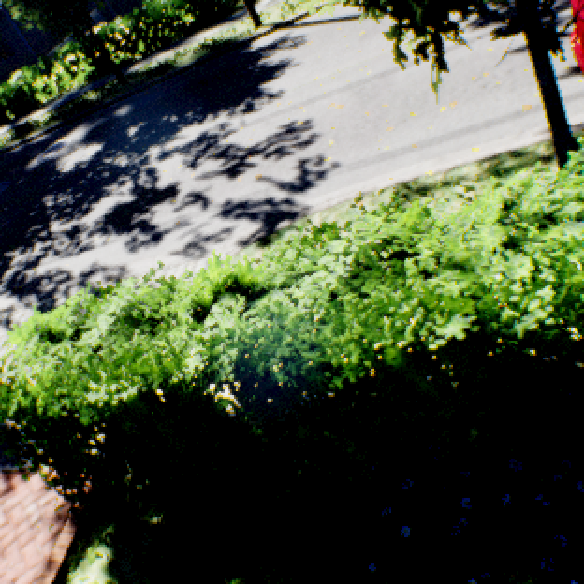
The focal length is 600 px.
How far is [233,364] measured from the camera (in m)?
4.18

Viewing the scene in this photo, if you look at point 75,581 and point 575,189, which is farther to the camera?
point 75,581

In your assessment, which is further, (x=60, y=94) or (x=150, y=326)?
(x=60, y=94)

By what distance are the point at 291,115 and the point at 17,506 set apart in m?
7.70

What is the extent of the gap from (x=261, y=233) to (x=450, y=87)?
3.71 metres

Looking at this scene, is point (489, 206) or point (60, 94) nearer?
point (489, 206)

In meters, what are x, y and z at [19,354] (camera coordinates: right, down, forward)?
(-2.51, 0.57, 5.28)

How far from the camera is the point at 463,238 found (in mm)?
4216

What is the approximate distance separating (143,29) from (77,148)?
6278mm

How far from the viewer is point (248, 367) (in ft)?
14.2

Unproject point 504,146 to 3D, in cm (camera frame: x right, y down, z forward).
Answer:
(244, -175, 737)

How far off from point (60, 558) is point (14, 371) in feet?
5.83

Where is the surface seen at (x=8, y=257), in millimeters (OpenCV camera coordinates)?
(-5892, -732, 11676)

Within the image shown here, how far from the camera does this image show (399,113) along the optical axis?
9223mm

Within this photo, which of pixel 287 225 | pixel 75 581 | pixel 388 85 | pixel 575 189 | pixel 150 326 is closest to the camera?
pixel 575 189

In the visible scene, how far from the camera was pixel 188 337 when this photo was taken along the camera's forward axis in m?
4.46

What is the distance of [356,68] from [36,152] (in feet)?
34.6

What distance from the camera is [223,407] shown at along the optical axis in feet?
15.1

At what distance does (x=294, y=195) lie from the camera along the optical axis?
871 centimetres

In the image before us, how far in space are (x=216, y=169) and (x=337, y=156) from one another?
2.48 meters

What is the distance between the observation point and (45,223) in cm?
1215

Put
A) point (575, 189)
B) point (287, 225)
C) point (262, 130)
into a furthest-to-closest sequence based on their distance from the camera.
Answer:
point (262, 130), point (287, 225), point (575, 189)

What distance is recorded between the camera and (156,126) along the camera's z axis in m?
13.7
